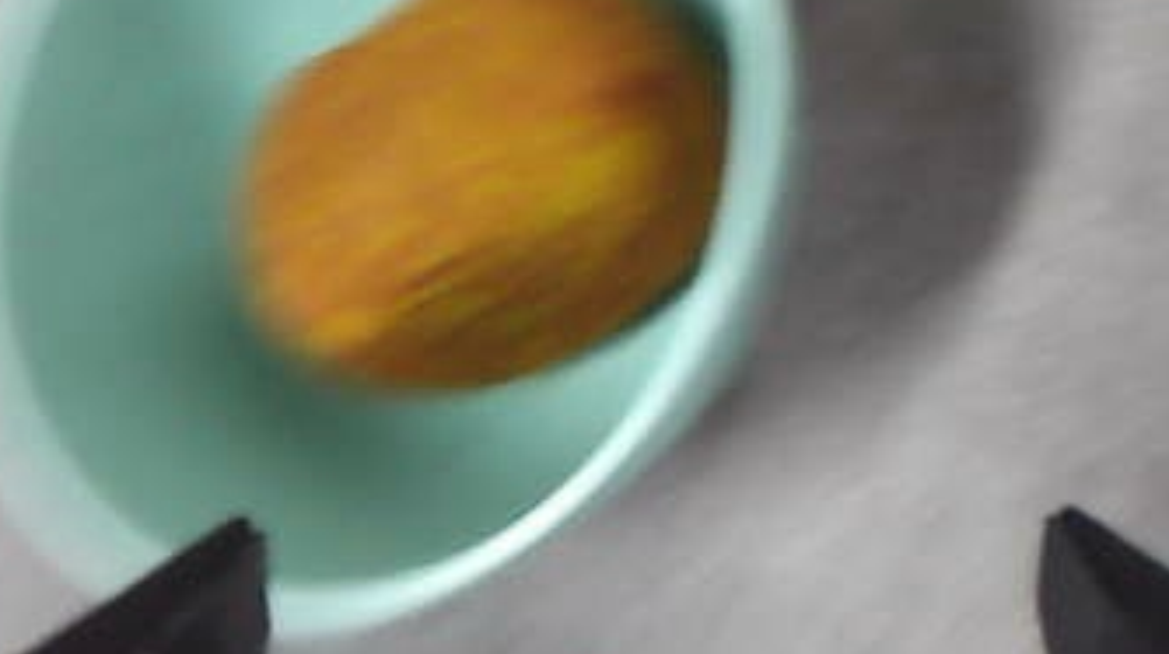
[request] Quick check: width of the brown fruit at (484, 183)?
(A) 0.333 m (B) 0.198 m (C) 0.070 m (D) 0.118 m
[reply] C
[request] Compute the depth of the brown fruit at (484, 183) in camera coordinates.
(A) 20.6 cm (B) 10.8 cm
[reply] A
